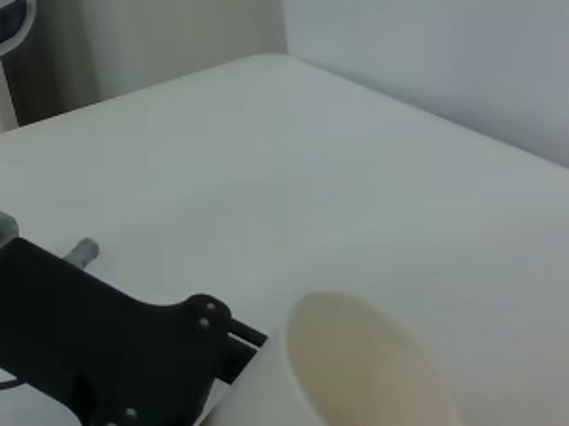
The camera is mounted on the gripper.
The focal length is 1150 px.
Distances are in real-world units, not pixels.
As the crow flies, the point at (221, 322) to the point at (198, 272) is 22.1cm.
As the crow flies, the point at (486, 350) to the point at (545, 312) is 4.5cm.
As the crow flies, the point at (396, 280) to the point at (86, 27) is 114.4cm.
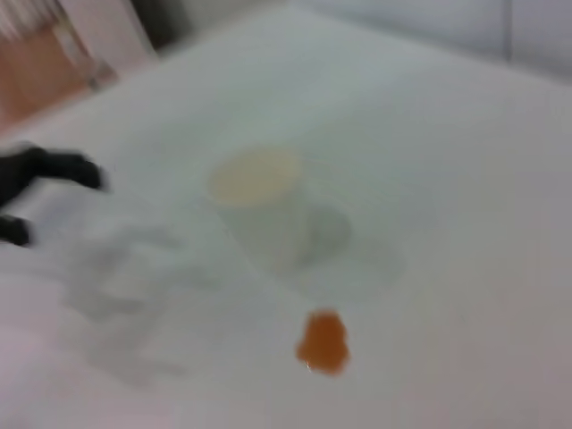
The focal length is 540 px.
As the crow flies, the point at (98, 291) to the point at (503, 332) is 32.6cm.
As the crow flies, the point at (511, 232) to the point at (346, 328) is 14.7cm.
As the crow flies, the point at (433, 230) to the point at (301, 237) is 10.6cm.
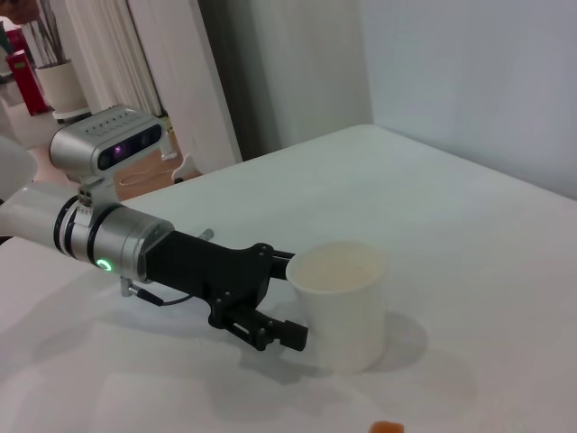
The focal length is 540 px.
As the crow flies, the point at (192, 14) to the point at (262, 310) is 143.1cm.
As the crow flies, the point at (342, 75) to the point at (187, 46) is 93.5cm.
As the crow flies, the point at (74, 356) to the point at (145, 330) is 6.5cm.
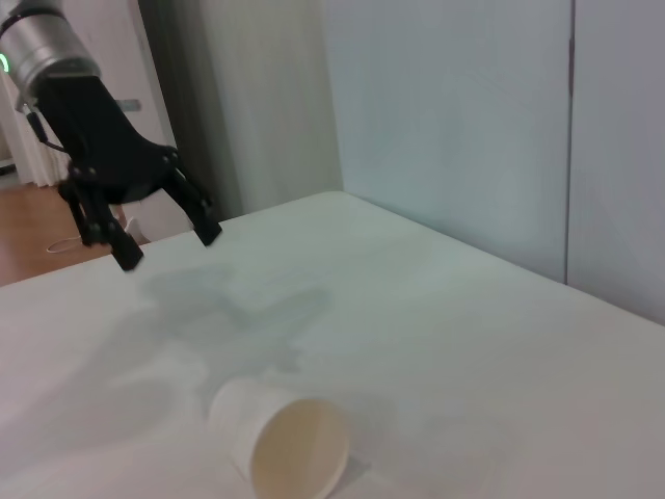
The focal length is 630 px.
As the crow flies, the point at (420, 146) to the point at (637, 224) is 30.0cm.
As the crow flies, the point at (445, 468) to the point at (192, 74) is 151.3cm.
As the crow flies, the point at (186, 17) to the point at (276, 317) is 124.6cm.
